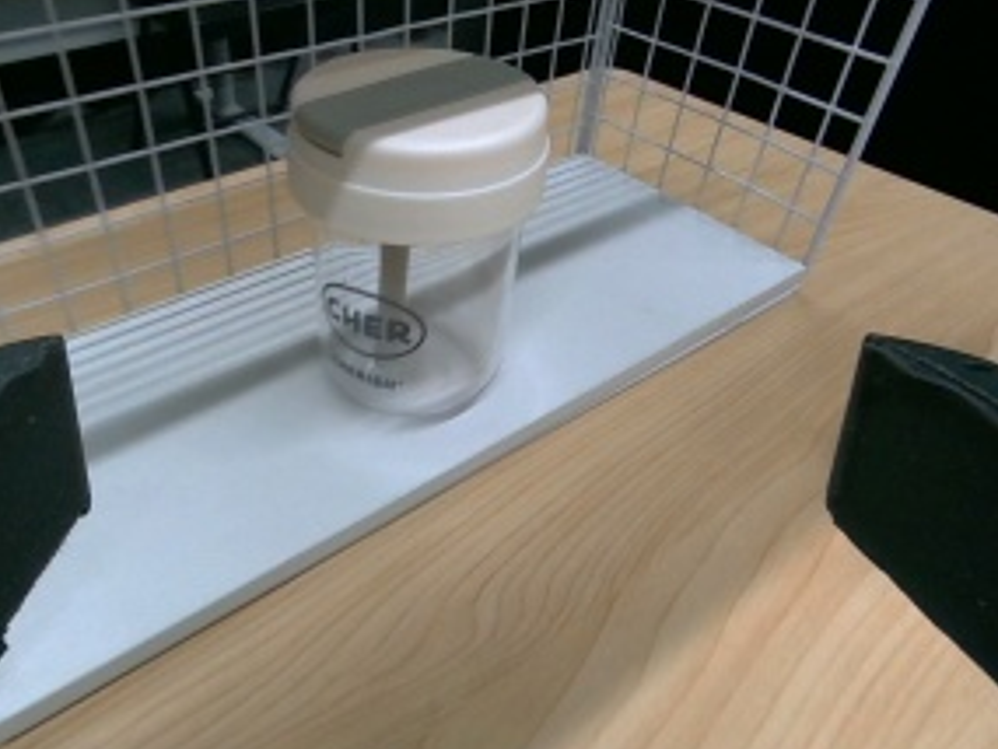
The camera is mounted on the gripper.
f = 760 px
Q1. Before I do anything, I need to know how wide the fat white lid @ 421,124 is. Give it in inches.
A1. 3.0 inches

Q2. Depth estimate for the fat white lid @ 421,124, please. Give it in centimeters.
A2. 21.4 centimeters

